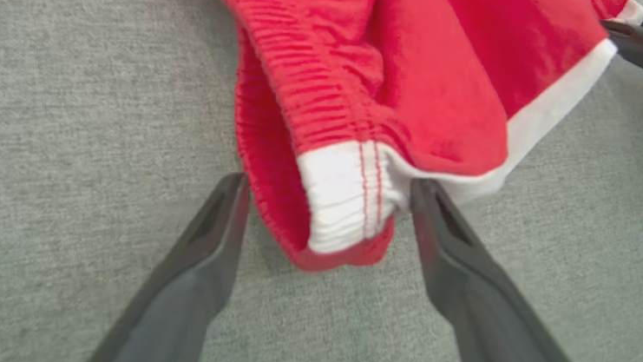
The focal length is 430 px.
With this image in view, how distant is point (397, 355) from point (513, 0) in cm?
12.6

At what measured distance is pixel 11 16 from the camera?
0.367 feet

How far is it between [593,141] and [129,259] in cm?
20.4

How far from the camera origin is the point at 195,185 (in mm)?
123

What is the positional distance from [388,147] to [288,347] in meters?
0.069

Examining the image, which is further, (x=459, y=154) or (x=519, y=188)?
(x=519, y=188)

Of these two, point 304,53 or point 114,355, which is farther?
point 304,53

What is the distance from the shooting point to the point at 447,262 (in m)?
0.081

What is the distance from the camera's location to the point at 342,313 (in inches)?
5.33

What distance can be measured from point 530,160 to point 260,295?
0.126 m

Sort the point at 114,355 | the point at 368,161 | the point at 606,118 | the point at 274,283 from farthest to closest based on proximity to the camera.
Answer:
the point at 606,118, the point at 274,283, the point at 368,161, the point at 114,355

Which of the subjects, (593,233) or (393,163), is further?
(593,233)

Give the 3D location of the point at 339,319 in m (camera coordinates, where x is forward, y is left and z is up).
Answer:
(0.135, -0.006, -0.043)

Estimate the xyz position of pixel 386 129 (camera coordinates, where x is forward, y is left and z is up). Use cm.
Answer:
(9.9, -1.5, 1.2)

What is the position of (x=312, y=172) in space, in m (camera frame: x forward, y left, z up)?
(0.091, 0.002, 0.002)

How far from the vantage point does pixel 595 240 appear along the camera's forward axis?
19.0 centimetres

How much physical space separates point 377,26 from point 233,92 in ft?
0.160

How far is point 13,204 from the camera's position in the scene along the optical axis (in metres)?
0.104

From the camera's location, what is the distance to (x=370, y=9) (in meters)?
0.125

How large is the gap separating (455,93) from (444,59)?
0.036ft

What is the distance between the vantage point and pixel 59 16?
0.117 m

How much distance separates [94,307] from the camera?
0.108 m

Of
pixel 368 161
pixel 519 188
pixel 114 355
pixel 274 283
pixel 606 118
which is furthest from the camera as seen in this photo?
pixel 606 118
